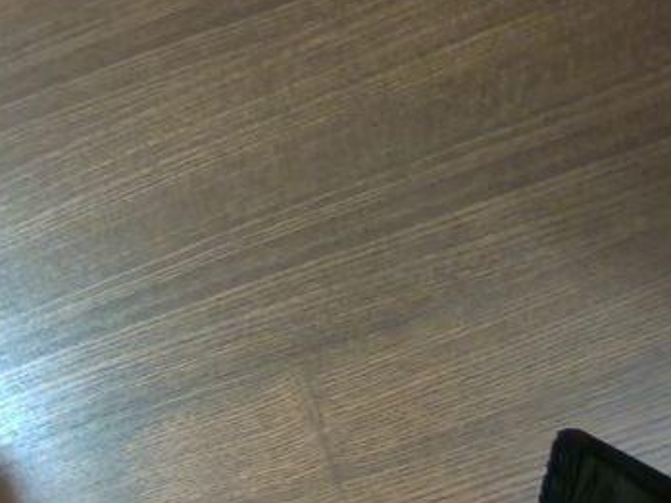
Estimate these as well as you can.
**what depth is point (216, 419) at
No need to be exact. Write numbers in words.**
Two hundred ninety-three millimetres.

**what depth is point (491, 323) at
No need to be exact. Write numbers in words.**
Two hundred ninety-two millimetres.

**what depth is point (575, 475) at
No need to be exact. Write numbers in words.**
Ninety-three millimetres.

